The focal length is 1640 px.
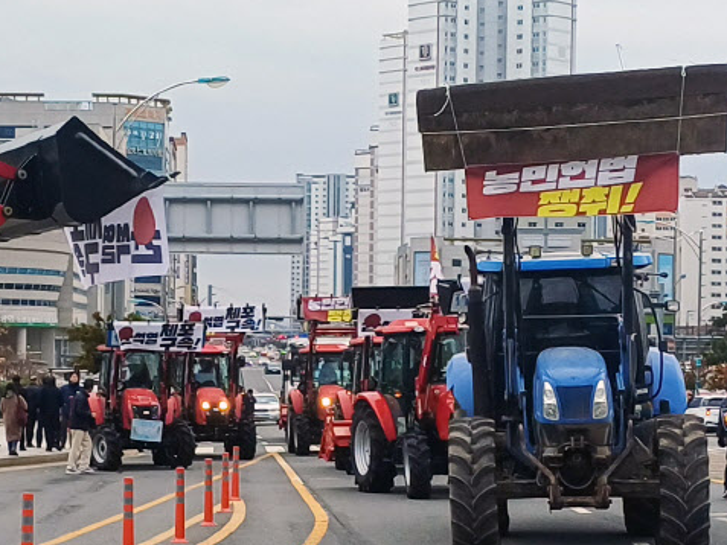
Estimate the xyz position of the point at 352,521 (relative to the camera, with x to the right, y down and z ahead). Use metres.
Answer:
(-0.12, 2.78, 18.33)

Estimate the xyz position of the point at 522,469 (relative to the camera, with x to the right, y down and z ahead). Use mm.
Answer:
(1389, 1729, 14395)

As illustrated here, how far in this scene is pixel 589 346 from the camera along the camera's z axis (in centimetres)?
1521

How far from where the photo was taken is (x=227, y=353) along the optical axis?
3548cm

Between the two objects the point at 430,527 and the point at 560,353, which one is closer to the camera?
the point at 560,353

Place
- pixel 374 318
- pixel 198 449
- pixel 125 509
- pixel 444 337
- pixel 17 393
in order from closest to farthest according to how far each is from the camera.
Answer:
1. pixel 125 509
2. pixel 444 337
3. pixel 374 318
4. pixel 17 393
5. pixel 198 449

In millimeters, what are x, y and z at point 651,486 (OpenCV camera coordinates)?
(2491, 1852, 14210)

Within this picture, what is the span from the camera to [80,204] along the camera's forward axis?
8.72m

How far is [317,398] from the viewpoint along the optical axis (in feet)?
121

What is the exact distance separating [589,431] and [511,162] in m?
2.38

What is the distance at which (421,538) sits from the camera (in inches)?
638

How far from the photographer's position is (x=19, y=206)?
8701 mm

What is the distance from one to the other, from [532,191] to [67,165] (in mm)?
5994

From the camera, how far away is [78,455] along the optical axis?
98.8ft

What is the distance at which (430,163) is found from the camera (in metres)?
14.2

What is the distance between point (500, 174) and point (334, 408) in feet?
48.6

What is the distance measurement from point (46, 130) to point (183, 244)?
125 feet

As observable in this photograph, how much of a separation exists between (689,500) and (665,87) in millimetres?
3502

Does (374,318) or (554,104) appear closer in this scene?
(554,104)

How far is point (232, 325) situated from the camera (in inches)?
1377

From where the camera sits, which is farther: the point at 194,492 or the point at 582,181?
the point at 194,492

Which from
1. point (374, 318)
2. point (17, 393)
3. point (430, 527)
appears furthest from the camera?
point (17, 393)

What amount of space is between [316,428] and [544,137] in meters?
24.5
